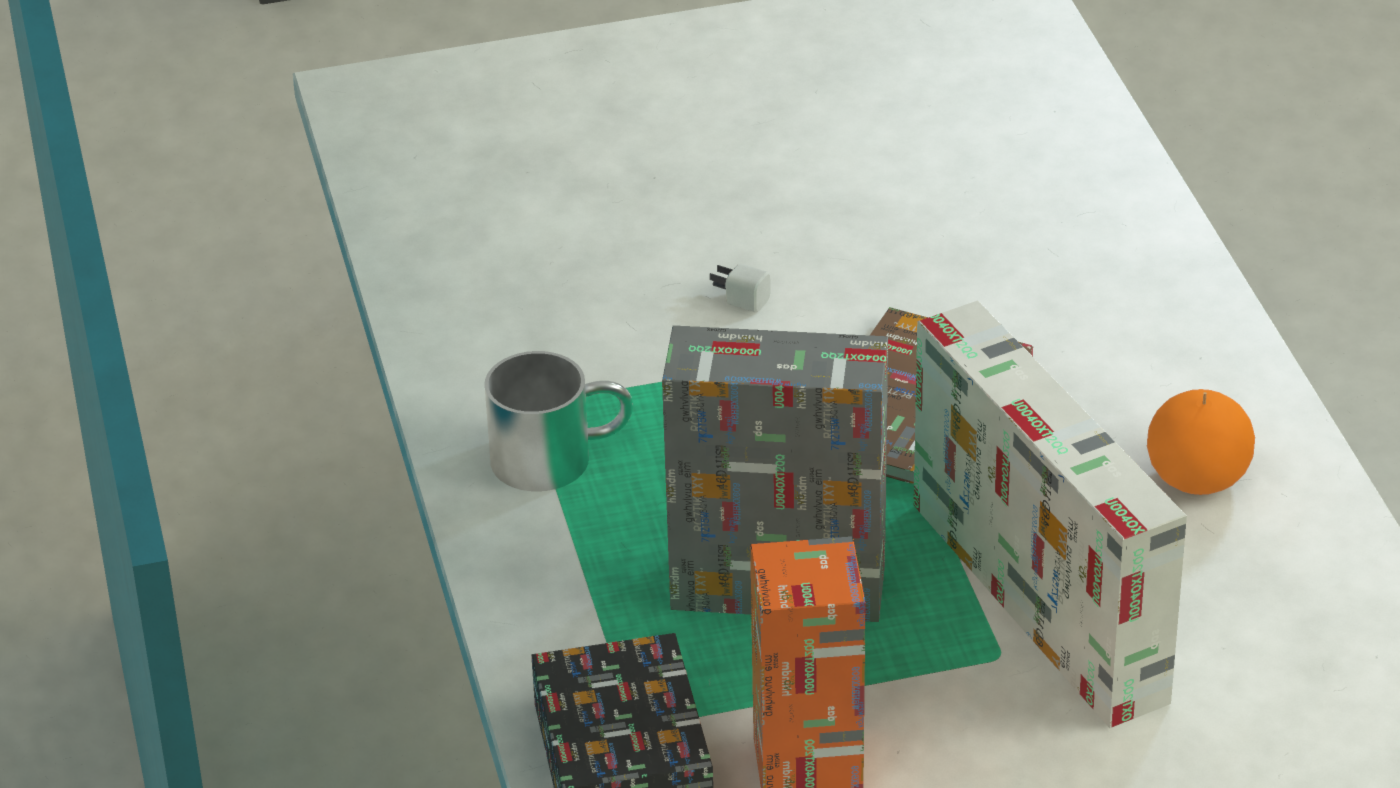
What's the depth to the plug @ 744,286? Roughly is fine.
2.9 m

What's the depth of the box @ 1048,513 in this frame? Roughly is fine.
2.5 m

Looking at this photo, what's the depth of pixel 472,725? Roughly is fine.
3.5 m

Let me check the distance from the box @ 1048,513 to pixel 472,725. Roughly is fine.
1.1 m

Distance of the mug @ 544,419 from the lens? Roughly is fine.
2.7 m

